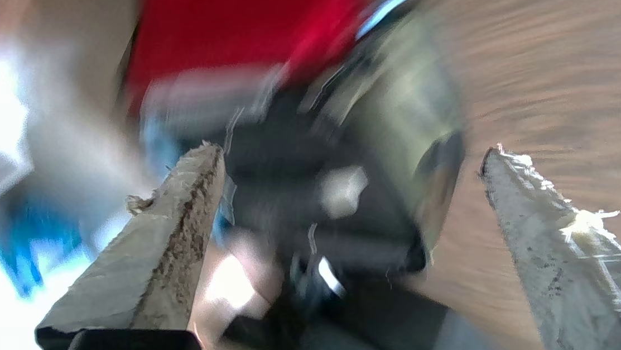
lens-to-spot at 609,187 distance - 34 cm
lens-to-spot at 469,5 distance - 30 cm
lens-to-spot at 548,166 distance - 36 cm
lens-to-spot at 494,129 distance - 36 cm
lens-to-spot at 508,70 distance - 32 cm
